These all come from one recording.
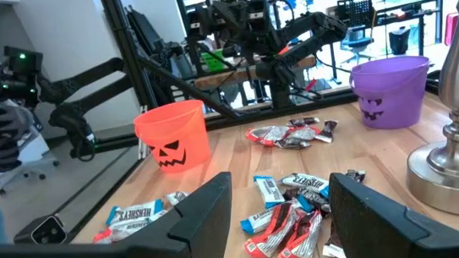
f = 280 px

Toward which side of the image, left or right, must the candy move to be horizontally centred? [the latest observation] Left
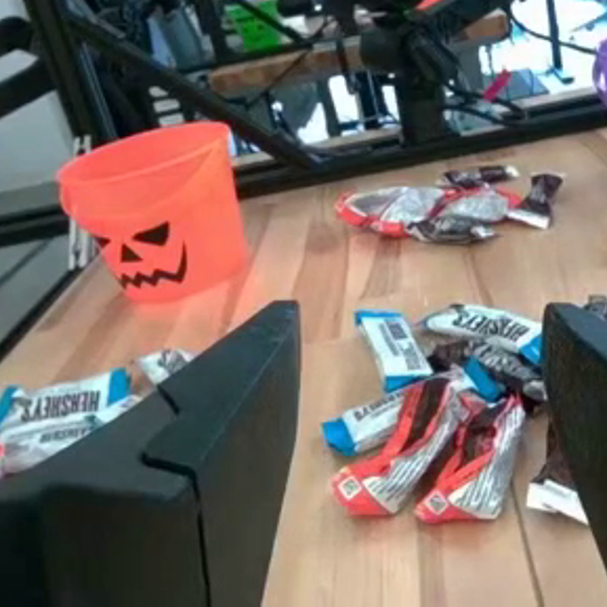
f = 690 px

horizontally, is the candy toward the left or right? Right
